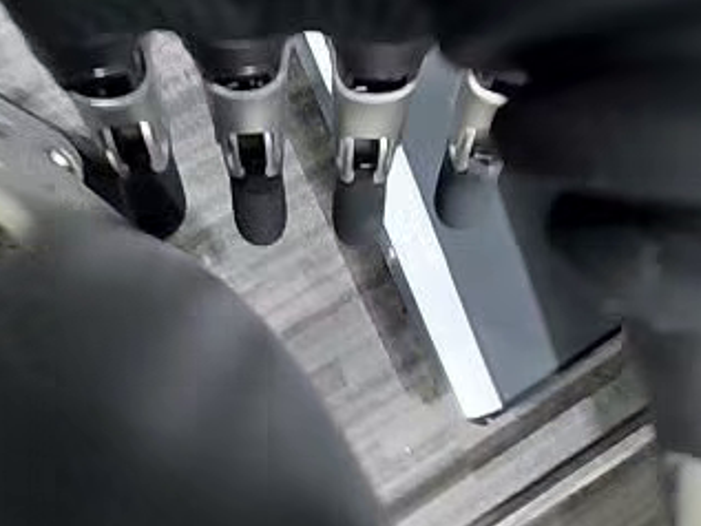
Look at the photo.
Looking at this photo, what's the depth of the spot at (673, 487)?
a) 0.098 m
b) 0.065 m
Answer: b
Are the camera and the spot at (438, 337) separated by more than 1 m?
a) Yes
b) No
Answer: b
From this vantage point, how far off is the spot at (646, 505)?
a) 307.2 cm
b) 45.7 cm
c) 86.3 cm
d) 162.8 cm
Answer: c
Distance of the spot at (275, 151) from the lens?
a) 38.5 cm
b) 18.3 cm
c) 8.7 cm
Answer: b
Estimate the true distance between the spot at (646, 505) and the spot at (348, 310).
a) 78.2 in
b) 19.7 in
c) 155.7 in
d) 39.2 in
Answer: b
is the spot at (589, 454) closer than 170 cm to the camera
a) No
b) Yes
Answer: b
